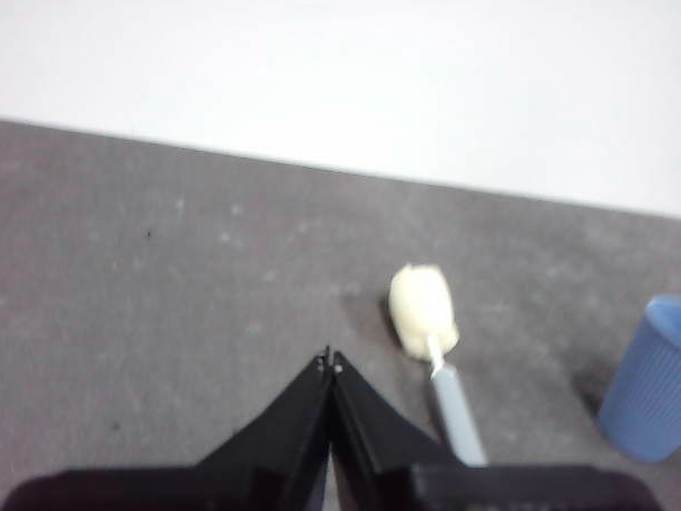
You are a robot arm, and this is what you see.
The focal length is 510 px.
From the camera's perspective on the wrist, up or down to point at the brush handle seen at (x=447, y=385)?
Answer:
Down
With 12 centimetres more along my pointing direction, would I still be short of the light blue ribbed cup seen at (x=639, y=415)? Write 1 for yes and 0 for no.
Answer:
1
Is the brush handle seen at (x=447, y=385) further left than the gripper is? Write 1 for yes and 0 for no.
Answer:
0
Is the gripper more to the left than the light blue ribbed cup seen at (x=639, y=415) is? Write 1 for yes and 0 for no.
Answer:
1
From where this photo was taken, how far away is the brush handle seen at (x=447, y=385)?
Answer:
Approx. 38.7 centimetres
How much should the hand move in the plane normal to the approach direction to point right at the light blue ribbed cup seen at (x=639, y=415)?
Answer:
Right 23.6 centimetres and down 17.2 centimetres
